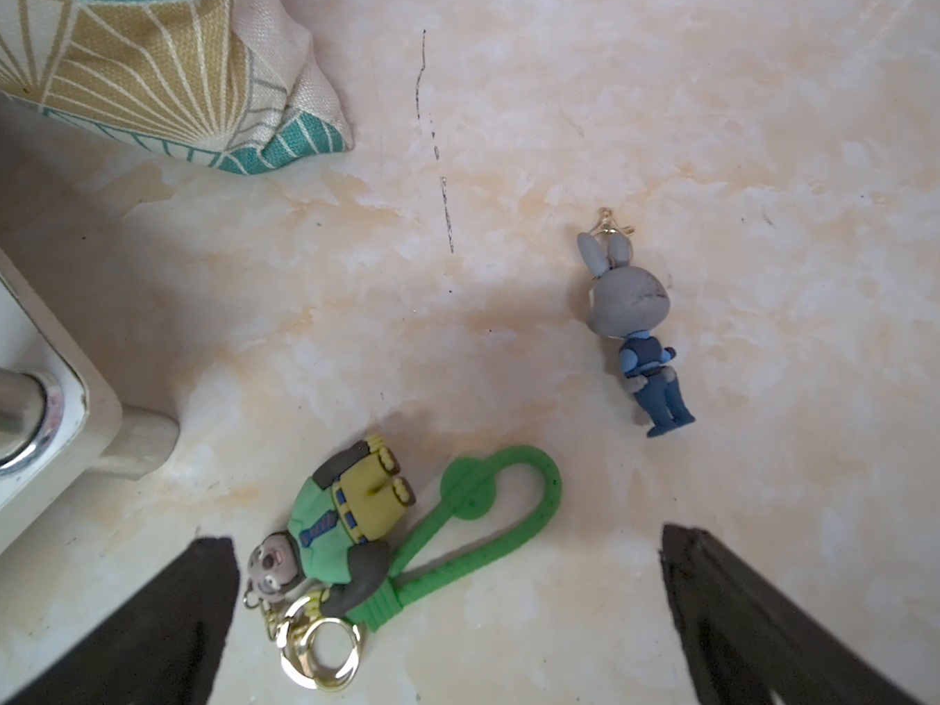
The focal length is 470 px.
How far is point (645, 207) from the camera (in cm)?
23.9
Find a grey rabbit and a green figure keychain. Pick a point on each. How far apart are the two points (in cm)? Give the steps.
Grey rabbit: at (629, 296), depth ~ 19.0 cm
Green figure keychain: at (296, 620), depth ~ 17.2 cm
Offset in the image plane ~ 17.2 cm
Depth offset = 19.0 - 17.2 = 1.8 cm
Distance = sqrt(offset in the image plane**2 + depth offset**2) = sqrt(17.2**2 + 1.8**2) = 17.3 cm
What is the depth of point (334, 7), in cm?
30.6
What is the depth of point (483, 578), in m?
0.180
